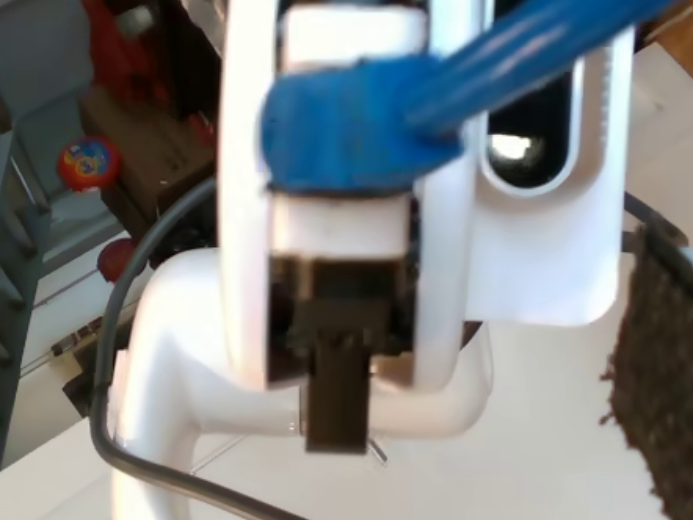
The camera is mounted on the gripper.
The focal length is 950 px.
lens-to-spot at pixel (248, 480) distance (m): 1.53
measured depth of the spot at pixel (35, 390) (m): 4.27
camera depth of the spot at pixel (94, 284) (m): 4.57
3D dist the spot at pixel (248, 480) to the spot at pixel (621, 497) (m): 0.58
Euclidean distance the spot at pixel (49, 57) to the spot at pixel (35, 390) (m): 1.47
